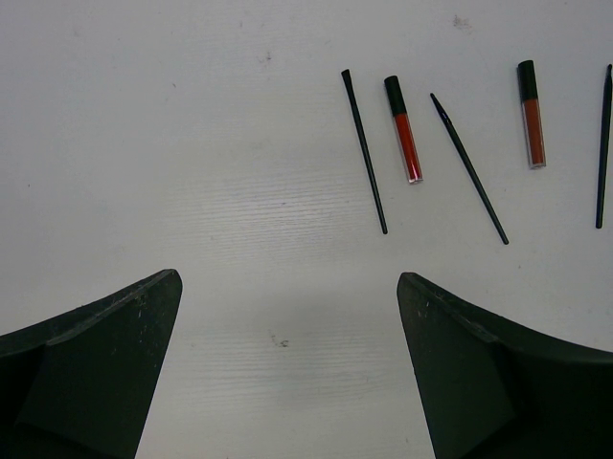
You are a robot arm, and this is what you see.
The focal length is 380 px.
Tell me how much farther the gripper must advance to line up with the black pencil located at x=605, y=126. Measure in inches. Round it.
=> 9 in
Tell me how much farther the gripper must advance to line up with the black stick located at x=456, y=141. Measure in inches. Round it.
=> 8 in
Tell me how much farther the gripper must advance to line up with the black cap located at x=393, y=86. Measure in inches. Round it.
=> 10 in
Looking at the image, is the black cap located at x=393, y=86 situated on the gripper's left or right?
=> right
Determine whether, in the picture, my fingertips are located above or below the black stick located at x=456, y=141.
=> below
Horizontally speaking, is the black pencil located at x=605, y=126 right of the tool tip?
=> yes
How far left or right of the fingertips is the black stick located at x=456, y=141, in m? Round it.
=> 0.15 m right
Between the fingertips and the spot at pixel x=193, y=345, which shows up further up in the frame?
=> the fingertips
